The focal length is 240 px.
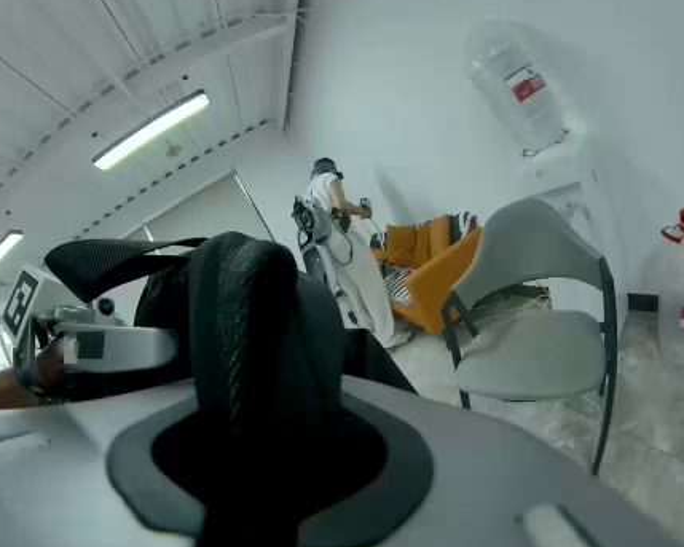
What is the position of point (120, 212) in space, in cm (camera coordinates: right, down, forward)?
(-321.3, -86.7, 253.2)

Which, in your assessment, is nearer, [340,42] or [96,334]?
[96,334]

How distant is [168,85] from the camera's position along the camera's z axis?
138.5 centimetres

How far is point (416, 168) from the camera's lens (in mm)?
1750

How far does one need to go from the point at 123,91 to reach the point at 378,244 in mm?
2855

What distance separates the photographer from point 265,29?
1.37 metres

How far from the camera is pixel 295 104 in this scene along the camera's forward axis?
8.561ft

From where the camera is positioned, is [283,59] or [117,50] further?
[283,59]

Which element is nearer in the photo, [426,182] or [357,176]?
[426,182]

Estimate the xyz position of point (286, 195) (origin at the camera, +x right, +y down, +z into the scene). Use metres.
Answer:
(-0.781, -1.137, 3.326)

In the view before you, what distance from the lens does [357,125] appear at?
6.527 feet

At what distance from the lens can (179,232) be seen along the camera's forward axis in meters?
3.01

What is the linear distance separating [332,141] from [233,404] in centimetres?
285.2

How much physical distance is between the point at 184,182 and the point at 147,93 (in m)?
1.87

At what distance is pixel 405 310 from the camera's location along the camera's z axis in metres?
1.61

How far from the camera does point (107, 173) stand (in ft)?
5.75

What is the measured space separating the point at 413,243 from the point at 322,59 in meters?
1.81

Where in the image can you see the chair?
(539, 314)
